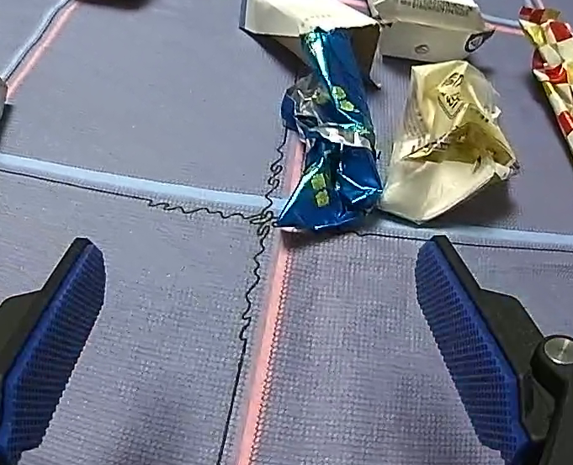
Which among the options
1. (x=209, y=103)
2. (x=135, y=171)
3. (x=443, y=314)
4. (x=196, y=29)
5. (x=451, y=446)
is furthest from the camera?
(x=196, y=29)

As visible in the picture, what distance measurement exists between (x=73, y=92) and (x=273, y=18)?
0.107 meters

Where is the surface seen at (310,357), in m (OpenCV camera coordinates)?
(0.008, 0.042, 0.171)

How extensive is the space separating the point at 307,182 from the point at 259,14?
11.8cm

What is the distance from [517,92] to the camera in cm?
25.9

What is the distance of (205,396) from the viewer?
0.525 ft

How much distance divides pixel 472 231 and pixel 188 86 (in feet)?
0.486

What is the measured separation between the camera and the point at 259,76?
249mm

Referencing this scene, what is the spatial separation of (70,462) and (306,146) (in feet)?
0.475

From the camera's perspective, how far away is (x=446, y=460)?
0.152m

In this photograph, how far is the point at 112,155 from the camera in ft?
0.698

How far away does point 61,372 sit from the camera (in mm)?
93

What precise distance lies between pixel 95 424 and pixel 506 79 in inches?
10.25

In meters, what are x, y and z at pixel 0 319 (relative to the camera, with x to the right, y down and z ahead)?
(-0.052, 0.019, 0.086)

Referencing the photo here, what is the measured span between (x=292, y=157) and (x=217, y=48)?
85 mm

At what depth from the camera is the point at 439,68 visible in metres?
0.210

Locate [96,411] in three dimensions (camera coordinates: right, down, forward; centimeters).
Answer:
(-5.9, 6.0, 15.3)

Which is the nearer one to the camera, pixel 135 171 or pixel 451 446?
pixel 451 446

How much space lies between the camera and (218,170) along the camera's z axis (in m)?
0.213

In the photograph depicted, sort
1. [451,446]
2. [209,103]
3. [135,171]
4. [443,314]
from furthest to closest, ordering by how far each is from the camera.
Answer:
[209,103] → [135,171] → [451,446] → [443,314]

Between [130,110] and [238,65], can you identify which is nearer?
[130,110]

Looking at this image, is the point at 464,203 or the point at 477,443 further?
the point at 464,203

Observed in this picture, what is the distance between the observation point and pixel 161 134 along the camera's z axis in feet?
0.729
